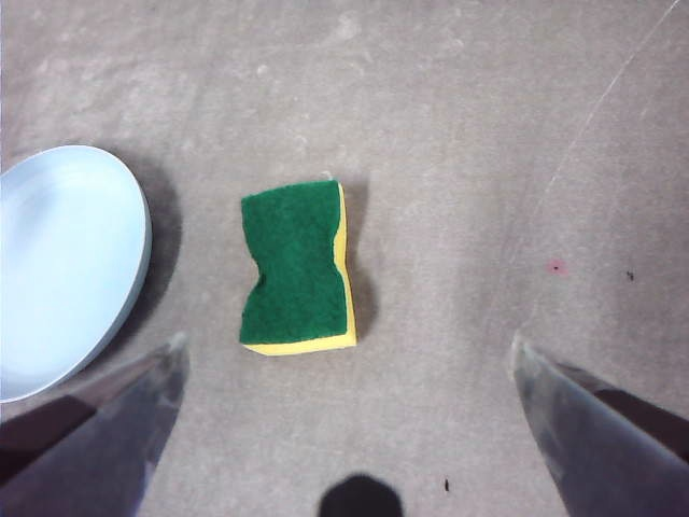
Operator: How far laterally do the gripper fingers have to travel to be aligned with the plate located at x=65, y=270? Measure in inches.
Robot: Probably 8.7 in to the left.
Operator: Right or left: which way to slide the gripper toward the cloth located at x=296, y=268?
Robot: Easy: left.
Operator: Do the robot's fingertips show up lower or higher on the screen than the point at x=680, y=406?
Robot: The robot's fingertips are higher in the 2D image.
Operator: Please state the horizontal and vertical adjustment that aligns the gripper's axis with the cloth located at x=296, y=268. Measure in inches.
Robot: It's 1.3 in to the left and 1.5 in down.
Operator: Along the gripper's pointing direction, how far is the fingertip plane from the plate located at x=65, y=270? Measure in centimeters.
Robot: Approximately 23.0 cm.
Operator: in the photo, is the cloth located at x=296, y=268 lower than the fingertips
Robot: No.
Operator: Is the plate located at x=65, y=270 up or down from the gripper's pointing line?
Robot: In gripper coordinates, the vertical direction toward the plate located at x=65, y=270 is down.
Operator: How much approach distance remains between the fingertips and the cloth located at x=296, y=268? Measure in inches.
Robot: The cloth located at x=296, y=268 is 5.9 in ahead.
